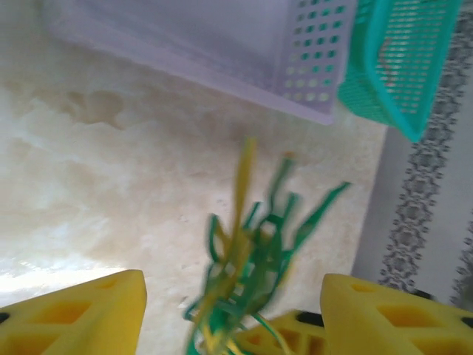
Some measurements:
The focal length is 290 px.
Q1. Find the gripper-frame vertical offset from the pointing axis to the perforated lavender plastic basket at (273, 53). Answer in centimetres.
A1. 5.6 up

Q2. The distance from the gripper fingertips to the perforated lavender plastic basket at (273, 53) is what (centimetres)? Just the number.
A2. 30.2

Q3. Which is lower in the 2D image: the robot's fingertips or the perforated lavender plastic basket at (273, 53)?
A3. the robot's fingertips

